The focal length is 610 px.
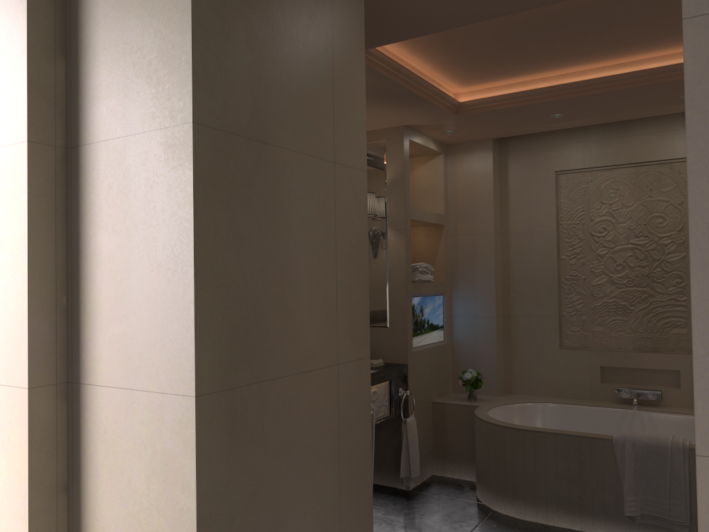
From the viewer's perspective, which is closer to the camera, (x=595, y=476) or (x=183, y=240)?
(x=183, y=240)

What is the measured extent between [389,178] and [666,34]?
1.87m

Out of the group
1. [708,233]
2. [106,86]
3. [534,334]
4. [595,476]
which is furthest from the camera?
[534,334]

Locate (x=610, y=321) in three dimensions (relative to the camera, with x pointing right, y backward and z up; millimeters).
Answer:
(1831, -4394, -399)

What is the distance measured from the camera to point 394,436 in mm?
4242

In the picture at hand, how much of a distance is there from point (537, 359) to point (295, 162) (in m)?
3.42

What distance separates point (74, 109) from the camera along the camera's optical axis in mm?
1660

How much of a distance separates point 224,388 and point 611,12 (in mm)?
2499

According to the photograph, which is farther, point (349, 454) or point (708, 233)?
point (349, 454)

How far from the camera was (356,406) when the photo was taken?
2009 mm

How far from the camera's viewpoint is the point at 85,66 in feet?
5.37

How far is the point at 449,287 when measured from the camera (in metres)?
4.84

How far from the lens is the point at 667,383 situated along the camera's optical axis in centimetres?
421

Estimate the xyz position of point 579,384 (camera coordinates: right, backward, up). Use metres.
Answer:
(1.64, -4.48, -0.86)

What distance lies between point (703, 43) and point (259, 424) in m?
1.27

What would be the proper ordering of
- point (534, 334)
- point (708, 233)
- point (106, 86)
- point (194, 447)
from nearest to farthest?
1. point (708, 233)
2. point (194, 447)
3. point (106, 86)
4. point (534, 334)

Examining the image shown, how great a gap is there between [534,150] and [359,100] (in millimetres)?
2941

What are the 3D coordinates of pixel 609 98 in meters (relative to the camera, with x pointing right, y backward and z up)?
(1.53, -3.69, 1.01)

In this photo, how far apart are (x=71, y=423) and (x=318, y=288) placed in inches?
30.2

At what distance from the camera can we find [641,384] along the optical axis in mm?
4297

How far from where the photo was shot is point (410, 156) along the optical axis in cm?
490

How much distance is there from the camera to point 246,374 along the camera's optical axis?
156 centimetres
